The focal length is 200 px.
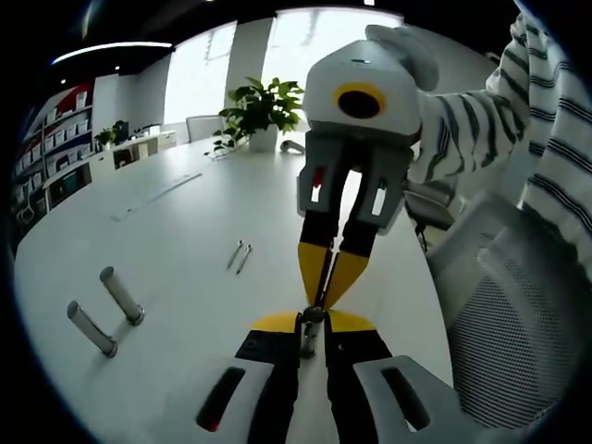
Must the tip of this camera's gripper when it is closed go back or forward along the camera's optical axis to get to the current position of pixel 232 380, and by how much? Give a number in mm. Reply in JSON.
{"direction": "back", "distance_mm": 69}

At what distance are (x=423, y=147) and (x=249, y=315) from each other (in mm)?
239

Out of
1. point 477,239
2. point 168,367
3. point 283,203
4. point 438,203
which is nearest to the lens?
point 168,367

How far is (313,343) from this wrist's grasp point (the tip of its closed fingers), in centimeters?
6.1

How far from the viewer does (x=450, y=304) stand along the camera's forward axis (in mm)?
220

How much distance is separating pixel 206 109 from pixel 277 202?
3.344 metres

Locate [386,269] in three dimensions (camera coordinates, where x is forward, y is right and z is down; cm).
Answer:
(25.4, 10.7, 5.9)

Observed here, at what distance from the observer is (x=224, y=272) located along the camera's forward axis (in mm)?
214

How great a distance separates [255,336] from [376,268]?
0.212 meters

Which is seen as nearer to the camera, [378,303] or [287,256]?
[378,303]

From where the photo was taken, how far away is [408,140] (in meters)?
0.109

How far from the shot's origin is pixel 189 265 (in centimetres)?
21.2

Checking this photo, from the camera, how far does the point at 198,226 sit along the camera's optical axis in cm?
28.4

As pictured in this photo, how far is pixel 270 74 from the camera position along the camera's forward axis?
2034 mm

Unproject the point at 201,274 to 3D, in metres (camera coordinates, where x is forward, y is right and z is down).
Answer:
(0.204, -0.128, 0.056)

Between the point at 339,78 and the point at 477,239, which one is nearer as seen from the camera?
the point at 339,78

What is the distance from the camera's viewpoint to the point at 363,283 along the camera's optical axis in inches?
8.97

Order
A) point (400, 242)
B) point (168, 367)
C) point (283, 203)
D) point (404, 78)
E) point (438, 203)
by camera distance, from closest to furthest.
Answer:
point (404, 78), point (168, 367), point (400, 242), point (283, 203), point (438, 203)

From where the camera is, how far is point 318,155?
0.442ft

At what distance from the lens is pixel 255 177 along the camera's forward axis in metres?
0.509

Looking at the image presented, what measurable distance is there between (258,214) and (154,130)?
147.33 inches

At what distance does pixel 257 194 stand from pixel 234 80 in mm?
2846

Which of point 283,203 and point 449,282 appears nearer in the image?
point 449,282

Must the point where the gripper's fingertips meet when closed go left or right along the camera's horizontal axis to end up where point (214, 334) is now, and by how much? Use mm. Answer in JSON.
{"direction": "left", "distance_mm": 91}

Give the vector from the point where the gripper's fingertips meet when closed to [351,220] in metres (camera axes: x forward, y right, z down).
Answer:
(0.014, 0.025, -0.063)

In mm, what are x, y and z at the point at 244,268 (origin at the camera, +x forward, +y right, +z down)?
(225, -78, 51)

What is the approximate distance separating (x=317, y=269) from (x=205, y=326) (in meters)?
0.125
